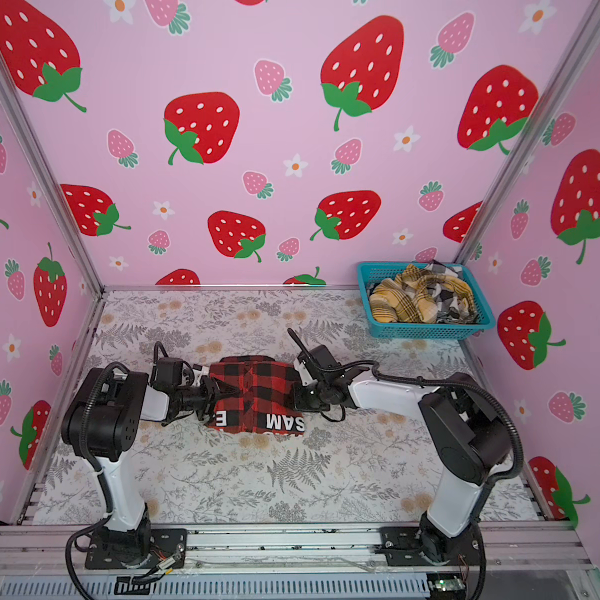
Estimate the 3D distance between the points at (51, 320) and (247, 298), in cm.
57.8
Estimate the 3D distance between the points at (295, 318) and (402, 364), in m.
0.342
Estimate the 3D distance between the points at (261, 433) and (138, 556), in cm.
35.3
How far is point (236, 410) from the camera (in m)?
0.879
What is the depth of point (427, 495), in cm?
82.6
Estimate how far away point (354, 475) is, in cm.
84.8
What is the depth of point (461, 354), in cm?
107.5
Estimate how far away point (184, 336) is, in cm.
111.0
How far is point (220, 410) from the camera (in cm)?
88.9
